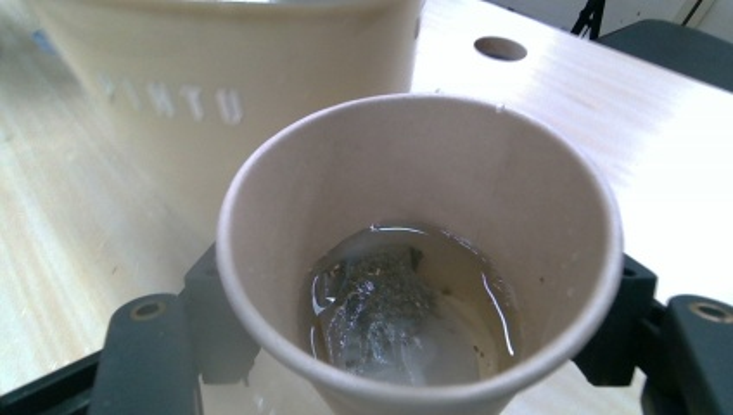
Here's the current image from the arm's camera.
[request] Farther one, the point at (114, 121) or the point at (50, 204)?
(1) the point at (50, 204)
(2) the point at (114, 121)
[reply] (1) the point at (50, 204)
[request] What is the distance between the point at (61, 153) and the point at (574, 64), measured point to point?
(1) 0.20 m
(2) 0.41 m
[reply] (2) 0.41 m
[request] Range to the point at (61, 153)?
(1) 0.10 m
(2) 0.24 m
(3) 0.15 m
[reply] (2) 0.24 m
[request] Estimate the distance that separates the point at (564, 101) and the point at (638, 18).
(1) 1.29 m
(2) 2.40 m
[reply] (1) 1.29 m
